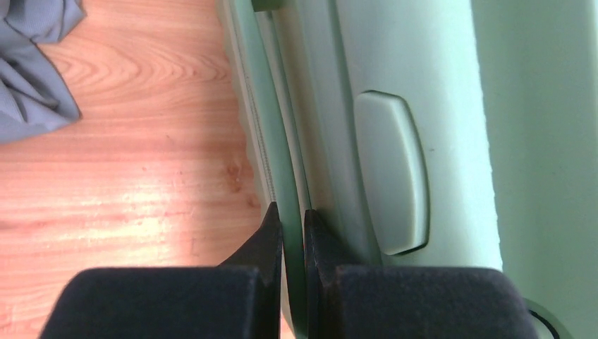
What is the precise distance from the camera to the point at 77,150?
9.59 inches

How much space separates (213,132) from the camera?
11.02 inches

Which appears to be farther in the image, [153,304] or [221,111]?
[221,111]

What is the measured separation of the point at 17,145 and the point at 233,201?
0.171m

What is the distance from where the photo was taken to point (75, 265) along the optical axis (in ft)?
0.820

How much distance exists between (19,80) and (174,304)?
0.265 metres

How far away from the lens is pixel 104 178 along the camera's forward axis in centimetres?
25.2

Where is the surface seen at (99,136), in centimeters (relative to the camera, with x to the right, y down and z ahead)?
(-16.8, -3.0, 24.8)

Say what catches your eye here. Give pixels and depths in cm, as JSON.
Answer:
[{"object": "grey cloth", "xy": [31, 70], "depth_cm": 22.2}]

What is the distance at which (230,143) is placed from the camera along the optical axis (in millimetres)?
286

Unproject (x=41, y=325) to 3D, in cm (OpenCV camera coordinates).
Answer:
(-21.4, 12.4, 24.6)

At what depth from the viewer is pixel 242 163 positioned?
292mm

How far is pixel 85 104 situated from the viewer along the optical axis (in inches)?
9.55

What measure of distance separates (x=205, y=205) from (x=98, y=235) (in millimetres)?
90

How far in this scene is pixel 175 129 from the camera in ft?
0.880

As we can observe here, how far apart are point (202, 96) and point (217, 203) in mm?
99

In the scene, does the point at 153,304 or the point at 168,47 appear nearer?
the point at 153,304

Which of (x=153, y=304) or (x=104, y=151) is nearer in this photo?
(x=153, y=304)
